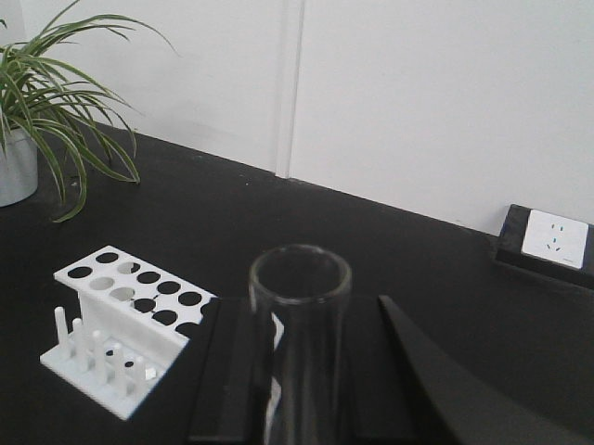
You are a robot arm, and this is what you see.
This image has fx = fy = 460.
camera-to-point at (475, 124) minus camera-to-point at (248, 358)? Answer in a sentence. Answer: The range offset of the point at (475, 124) beyond the point at (248, 358) is 688 millimeters.
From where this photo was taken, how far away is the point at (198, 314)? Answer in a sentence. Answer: The point at (198, 314) appears at a camera distance of 437 millimeters.
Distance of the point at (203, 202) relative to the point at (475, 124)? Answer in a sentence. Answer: The point at (475, 124) and the point at (203, 202) sit about 494 millimeters from each other.
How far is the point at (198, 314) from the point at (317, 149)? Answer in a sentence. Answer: The point at (198, 314) and the point at (317, 149) sit about 554 millimeters from each other.
